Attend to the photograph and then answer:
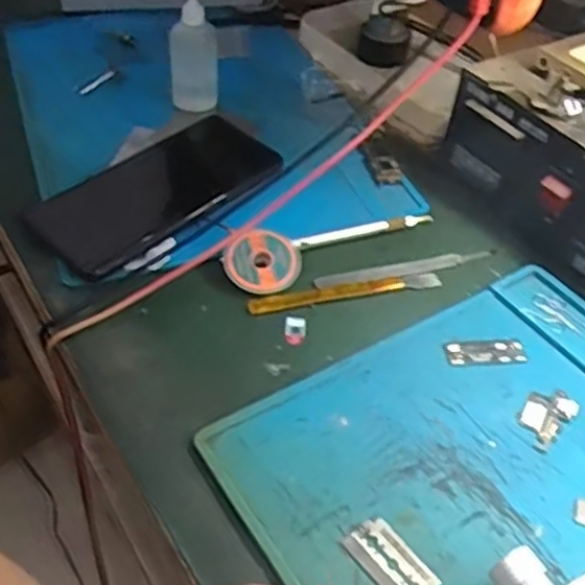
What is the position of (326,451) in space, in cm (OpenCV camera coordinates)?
(1.6, 7.7, 36.0)

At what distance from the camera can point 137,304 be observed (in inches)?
16.28

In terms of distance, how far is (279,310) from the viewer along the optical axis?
423 mm

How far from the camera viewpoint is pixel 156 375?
39.8 centimetres

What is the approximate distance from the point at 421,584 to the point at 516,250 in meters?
0.230

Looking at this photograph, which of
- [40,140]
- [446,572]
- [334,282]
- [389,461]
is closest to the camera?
[446,572]

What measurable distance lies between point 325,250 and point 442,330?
8.8 cm

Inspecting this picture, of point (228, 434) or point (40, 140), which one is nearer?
point (228, 434)

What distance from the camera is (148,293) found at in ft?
1.363

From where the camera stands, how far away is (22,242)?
1.482 feet

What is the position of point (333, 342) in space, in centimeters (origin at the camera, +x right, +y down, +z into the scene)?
(2.3, 2.8, 41.3)

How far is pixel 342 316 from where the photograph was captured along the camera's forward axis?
42.7 cm

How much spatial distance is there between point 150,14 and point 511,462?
473 millimetres

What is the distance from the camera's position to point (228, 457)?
355 millimetres

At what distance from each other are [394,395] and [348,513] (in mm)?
71

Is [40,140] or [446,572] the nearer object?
[446,572]

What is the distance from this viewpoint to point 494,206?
48.3cm

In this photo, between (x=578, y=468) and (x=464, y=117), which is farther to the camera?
(x=464, y=117)

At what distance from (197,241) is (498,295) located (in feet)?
0.595

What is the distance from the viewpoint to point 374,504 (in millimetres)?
345

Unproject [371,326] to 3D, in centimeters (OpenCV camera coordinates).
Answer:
(4.5, 1.9, 42.2)

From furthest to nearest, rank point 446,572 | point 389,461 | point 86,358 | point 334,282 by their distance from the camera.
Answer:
point 334,282 → point 86,358 → point 389,461 → point 446,572

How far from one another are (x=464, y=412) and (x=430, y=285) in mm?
93
